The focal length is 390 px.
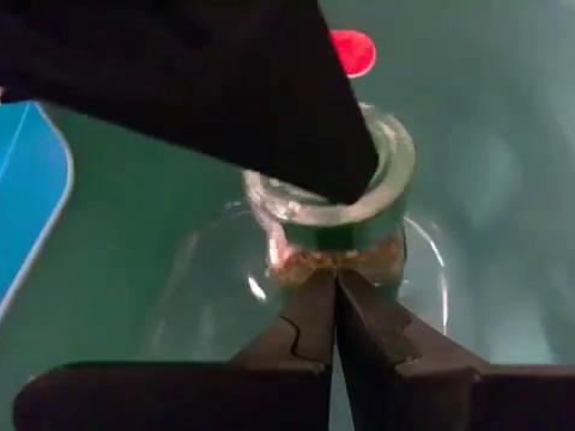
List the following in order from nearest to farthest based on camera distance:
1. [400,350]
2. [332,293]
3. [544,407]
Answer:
[544,407] → [400,350] → [332,293]

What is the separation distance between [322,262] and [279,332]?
0.133 feet

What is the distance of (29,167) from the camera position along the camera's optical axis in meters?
0.359

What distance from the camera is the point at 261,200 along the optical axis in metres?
0.099

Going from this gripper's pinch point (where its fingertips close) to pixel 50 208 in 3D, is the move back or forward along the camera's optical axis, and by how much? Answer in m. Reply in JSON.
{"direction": "forward", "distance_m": 0.256}

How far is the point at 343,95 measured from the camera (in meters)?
0.061

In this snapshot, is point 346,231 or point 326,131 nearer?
point 326,131

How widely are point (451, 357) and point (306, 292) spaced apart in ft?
0.116

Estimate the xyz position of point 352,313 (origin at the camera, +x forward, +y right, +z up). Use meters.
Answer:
(0.080, 0.014, -0.020)

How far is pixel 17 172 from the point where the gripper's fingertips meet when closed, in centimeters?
34.5

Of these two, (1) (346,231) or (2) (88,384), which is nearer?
(2) (88,384)

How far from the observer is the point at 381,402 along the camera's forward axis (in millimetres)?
65

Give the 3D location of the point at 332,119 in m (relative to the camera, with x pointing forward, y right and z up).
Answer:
(0.063, 0.007, 0.016)

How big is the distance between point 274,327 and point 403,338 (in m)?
0.022

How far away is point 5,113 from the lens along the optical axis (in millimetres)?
464

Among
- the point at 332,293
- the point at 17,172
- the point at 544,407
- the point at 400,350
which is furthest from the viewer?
the point at 17,172

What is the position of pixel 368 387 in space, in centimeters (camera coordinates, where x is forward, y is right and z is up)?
(7.2, 1.5, -3.2)

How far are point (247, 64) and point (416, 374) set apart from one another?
0.155 feet

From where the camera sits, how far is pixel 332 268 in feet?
0.350

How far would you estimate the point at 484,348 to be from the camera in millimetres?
157

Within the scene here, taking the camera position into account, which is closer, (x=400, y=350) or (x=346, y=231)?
(x=400, y=350)

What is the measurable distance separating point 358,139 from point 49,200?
1.246 ft

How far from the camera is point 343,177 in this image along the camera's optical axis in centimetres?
7.4

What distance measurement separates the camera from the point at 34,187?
0.354m

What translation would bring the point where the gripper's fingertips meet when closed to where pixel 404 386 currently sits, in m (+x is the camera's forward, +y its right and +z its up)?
(-0.054, 0.003, -0.004)

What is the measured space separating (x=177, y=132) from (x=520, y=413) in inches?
1.92
